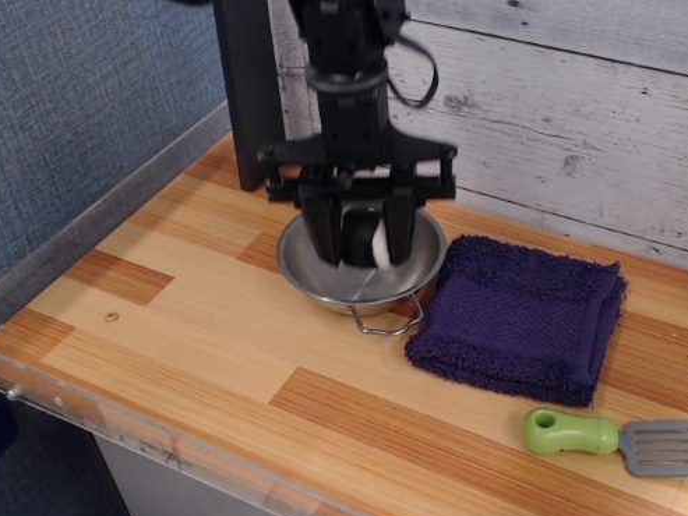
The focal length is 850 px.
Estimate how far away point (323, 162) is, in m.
0.43
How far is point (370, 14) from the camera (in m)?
0.38
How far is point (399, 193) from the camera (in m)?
0.43
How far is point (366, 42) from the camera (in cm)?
38.5
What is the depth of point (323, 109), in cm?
40.8
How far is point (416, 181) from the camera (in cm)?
44.3
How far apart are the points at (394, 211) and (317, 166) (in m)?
0.05
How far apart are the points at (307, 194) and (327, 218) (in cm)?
1.7
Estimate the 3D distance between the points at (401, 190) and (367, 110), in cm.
4.6
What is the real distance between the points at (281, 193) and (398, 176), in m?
0.06
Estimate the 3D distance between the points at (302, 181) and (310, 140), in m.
0.02
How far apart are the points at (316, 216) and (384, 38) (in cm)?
10.2
